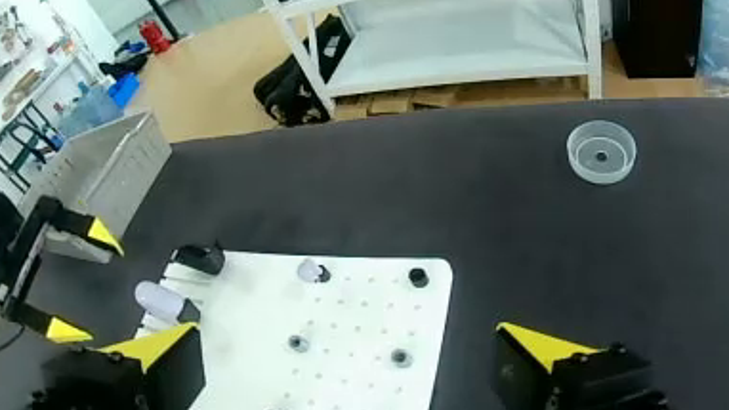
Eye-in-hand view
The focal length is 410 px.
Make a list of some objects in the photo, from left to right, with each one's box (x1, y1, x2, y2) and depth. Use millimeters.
- white plastic basket: [23, 113, 172, 261], 465 mm
- black backpack: [254, 15, 351, 126], 1806 mm
- white metal shelf: [328, 10, 590, 99], 1669 mm
- cardboard box: [334, 95, 370, 120], 1748 mm
- cardboard box: [368, 90, 412, 116], 1685 mm
- cardboard box: [412, 84, 460, 109], 1563 mm

